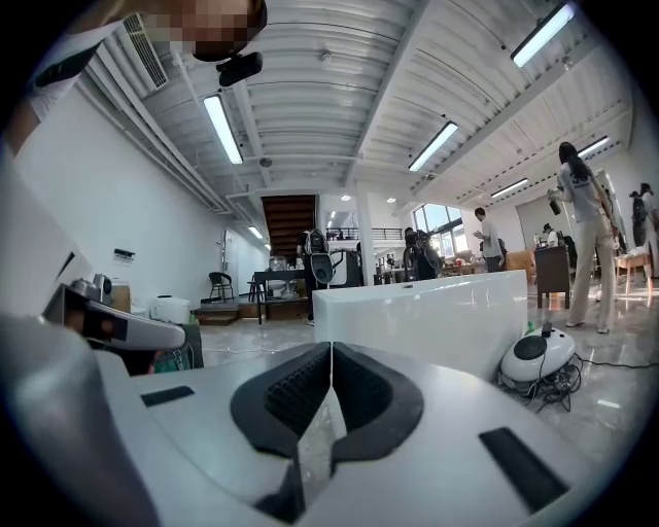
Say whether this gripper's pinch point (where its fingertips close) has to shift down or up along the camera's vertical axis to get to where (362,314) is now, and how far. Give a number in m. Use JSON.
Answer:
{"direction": "down", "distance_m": 0.074}

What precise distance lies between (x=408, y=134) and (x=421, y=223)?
3448mm

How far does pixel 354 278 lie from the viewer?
137.74 inches

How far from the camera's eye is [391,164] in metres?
2.569

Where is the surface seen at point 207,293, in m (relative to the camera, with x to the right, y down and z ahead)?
(-2.895, 0.662, 3.020)

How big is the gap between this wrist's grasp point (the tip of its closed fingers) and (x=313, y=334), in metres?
1.892

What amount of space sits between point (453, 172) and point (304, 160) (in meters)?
3.384

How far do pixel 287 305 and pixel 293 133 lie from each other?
2.956m

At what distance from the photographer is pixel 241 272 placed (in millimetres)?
4874

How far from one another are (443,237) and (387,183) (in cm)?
281.9

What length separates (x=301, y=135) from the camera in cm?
201.7

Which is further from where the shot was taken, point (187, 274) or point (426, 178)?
point (426, 178)

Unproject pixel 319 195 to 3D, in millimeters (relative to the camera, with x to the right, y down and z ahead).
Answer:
(-290, -1670, 3486)

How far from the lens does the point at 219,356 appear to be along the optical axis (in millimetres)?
1104

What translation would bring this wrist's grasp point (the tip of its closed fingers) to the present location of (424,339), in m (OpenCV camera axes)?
(0.294, 0.176, 0.307)

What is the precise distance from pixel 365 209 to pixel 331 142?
158.3cm

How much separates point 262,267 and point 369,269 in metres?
3.883

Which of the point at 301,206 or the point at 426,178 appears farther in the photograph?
the point at 301,206

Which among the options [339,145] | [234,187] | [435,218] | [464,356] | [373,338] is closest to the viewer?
[373,338]

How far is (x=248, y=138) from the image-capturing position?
1.862m

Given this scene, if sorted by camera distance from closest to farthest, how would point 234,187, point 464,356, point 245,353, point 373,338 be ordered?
point 373,338 < point 464,356 < point 245,353 < point 234,187

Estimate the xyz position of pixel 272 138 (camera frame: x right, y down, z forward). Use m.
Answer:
(-0.952, -2.032, 1.984)

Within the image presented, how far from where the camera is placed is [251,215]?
4.121 meters

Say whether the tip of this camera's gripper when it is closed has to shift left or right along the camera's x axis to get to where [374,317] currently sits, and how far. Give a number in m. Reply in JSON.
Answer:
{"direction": "right", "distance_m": 0.119}

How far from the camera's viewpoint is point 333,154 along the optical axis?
8.284 feet

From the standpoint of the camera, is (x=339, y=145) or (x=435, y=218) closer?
(x=339, y=145)

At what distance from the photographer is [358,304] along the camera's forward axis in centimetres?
39.0
